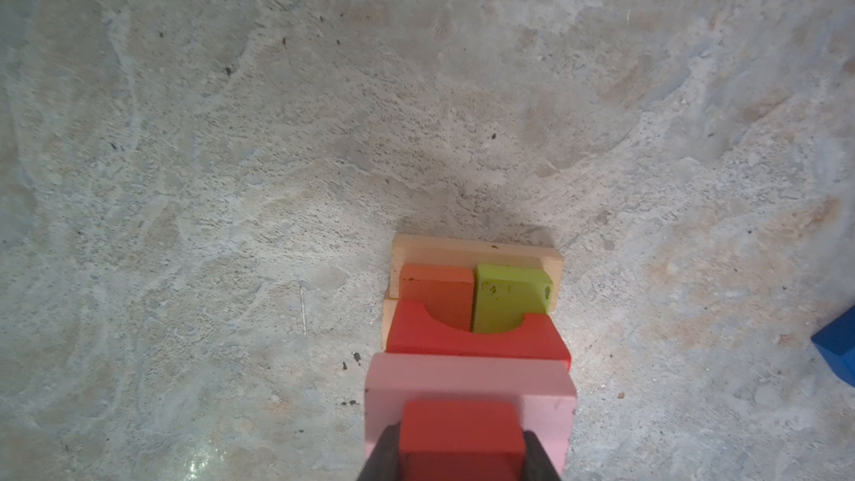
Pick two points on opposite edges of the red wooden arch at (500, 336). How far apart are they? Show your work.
Physical size ≈ 5.9 cm
Edge pixels: (391, 325), (564, 343)
Apparent size = sqrt((564 - 391)^2 + (343 - 325)^2) = 174 px
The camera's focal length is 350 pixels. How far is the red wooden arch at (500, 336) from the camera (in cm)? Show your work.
Distance from the camera = focal length * physical size / apparent size = 350 * 5.9 / 174 = 11.9 cm
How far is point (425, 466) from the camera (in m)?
0.078
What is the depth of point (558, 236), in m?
0.160
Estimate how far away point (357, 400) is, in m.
0.183
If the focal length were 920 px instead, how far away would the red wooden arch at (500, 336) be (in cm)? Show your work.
Distance from the camera = focal length * physical size / apparent size = 920 * 5.9 / 174 = 31.2 cm
